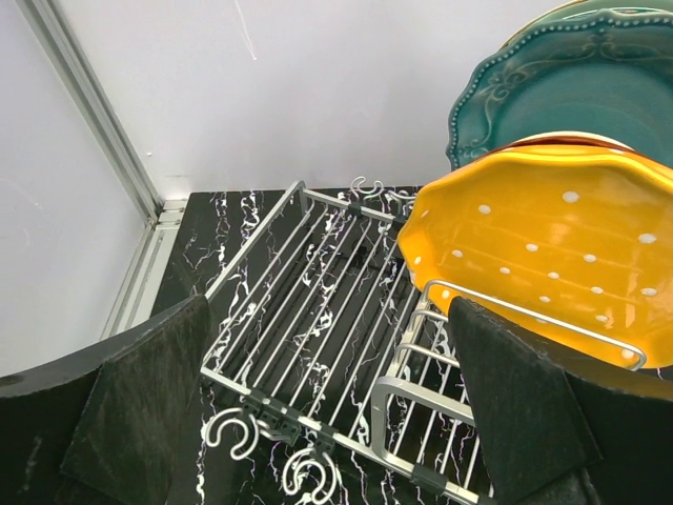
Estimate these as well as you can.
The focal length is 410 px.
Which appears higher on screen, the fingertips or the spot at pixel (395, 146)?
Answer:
the spot at pixel (395, 146)
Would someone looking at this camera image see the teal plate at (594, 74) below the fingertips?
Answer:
no
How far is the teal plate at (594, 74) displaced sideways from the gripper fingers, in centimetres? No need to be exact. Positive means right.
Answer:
18
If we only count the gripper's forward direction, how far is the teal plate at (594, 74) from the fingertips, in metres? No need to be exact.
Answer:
0.19
